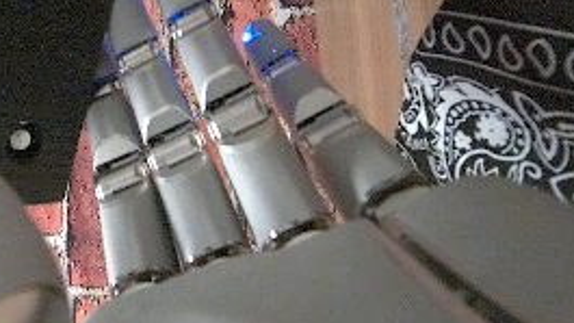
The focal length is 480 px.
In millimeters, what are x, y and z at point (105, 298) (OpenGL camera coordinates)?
(-209, -148, -533)

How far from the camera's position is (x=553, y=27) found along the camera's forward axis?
0.153 meters

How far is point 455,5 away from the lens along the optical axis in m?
0.175

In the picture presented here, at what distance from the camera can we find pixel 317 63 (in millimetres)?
603

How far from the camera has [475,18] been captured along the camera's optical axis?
170 mm

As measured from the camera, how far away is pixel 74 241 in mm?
539

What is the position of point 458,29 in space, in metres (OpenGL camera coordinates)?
(0.050, 0.039, -0.177)

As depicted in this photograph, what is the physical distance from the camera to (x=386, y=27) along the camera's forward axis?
366 millimetres

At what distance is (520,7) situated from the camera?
0.158m

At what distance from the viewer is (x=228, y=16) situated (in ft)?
1.962

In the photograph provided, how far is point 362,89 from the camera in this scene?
43.3 centimetres
